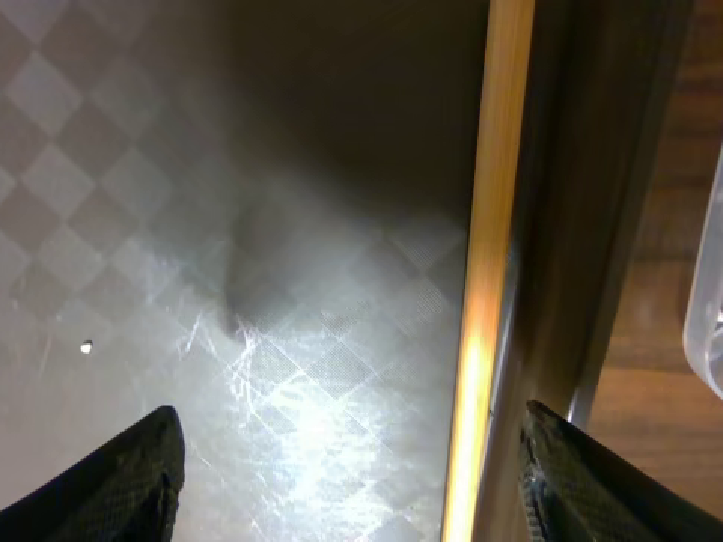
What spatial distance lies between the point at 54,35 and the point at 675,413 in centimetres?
16.4

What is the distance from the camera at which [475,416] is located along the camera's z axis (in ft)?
0.388

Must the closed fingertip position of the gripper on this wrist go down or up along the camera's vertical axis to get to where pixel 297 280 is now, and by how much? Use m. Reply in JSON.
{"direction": "up", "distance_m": 0.032}

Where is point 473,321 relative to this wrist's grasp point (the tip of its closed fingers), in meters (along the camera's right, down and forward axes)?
(0.029, -0.023, 0.016)

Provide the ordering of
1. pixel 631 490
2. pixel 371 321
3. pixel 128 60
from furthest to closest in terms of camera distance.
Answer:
pixel 371 321 → pixel 128 60 → pixel 631 490

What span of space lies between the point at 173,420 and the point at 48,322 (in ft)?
0.167

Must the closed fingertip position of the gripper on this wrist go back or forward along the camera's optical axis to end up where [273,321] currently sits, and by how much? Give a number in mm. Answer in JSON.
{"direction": "forward", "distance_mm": 20}

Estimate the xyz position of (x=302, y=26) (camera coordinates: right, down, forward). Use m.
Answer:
(-0.012, -0.047, 0.093)

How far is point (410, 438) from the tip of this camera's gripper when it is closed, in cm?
3.7

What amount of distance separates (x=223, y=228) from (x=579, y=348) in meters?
0.087

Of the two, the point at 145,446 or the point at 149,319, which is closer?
the point at 145,446

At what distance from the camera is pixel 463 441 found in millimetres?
122

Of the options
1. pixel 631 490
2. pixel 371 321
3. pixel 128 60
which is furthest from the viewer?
pixel 371 321

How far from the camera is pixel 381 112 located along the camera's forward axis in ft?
0.323

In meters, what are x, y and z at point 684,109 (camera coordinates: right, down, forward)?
(0.064, -0.032, 0.098)

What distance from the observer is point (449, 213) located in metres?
0.106

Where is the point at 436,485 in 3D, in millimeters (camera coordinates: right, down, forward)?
(20, 58, 133)

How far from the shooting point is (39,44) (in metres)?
0.093

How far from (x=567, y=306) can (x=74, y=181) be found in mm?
113

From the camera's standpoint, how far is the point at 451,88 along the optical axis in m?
0.097

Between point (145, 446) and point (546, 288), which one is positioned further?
point (546, 288)

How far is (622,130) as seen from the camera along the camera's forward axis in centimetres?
10.0

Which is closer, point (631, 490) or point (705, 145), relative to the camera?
point (631, 490)

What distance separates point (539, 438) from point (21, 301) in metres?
0.118

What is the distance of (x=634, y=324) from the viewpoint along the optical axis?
0.115 meters

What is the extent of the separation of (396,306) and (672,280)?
0.062 metres

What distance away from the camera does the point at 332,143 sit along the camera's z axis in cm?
10.1
